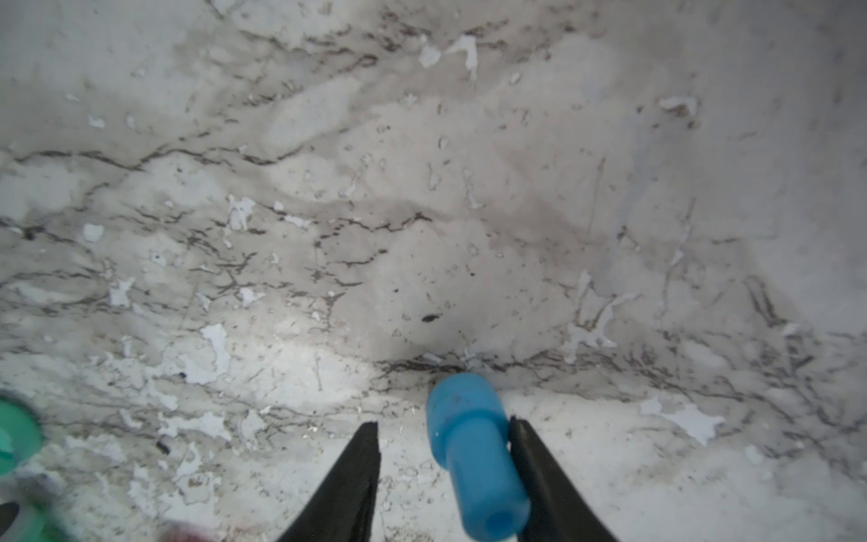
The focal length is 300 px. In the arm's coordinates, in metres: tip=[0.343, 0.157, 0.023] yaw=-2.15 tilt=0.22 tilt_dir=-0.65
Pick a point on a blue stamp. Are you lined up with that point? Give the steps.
Blue stamp: at (469, 436)
Going straight down, the gripper lands at: (437, 442)
Gap right in the image: about 0.009 m
Gap up in the image: about 0.010 m
Image right, in the arm's axes = (cos(yaw), sin(yaw)) = (cos(-2.15), sin(-2.15)) = (-0.547, -0.837)
Image up, in the arm's axes = (-sin(yaw), cos(yaw)) = (0.837, -0.547)
Move = gap right * image right + gap up * image up = 0.009 * (-0.547, -0.837) + 0.010 * (0.837, -0.547) = (0.003, -0.013) m
New position = tip + move = (0.343, 0.157) + (0.003, -0.013) = (0.346, 0.144) m
Length of the move = sqrt(0.003^2 + (-0.013)^2) = 0.013 m
Lined up (within 0.02 m)? 0.013 < 0.02, so yes
